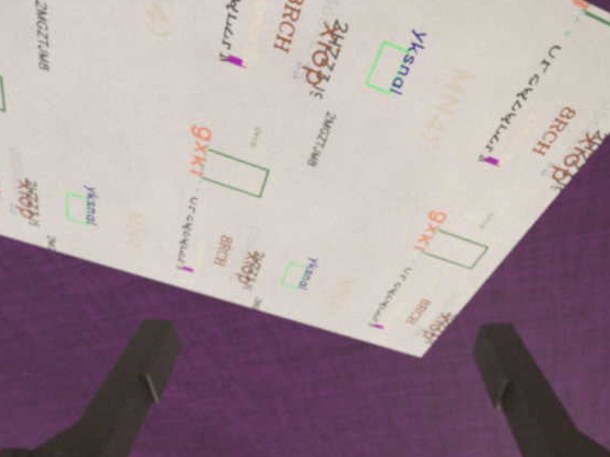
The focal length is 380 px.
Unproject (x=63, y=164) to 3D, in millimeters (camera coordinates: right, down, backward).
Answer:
(-123, -33, -199)

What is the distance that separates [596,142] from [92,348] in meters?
0.34

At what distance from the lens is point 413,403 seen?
0.29m

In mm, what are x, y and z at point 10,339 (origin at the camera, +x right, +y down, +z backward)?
(-214, 81, -287)

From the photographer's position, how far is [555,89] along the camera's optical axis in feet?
0.52

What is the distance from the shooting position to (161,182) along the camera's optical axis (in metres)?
0.20

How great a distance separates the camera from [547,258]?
0.679ft

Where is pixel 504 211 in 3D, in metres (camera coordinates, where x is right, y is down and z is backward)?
(0.103, -0.009, -0.192)

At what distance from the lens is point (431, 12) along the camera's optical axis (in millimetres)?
146

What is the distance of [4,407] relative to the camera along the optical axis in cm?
34.3

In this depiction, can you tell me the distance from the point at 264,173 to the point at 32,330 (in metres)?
0.22

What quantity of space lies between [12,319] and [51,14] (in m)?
0.21

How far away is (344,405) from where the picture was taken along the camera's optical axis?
30.2 centimetres

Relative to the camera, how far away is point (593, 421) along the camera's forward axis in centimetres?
28.9

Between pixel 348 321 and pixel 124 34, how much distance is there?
0.643 feet

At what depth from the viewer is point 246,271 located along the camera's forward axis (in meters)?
0.23

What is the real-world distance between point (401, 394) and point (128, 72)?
0.895 ft
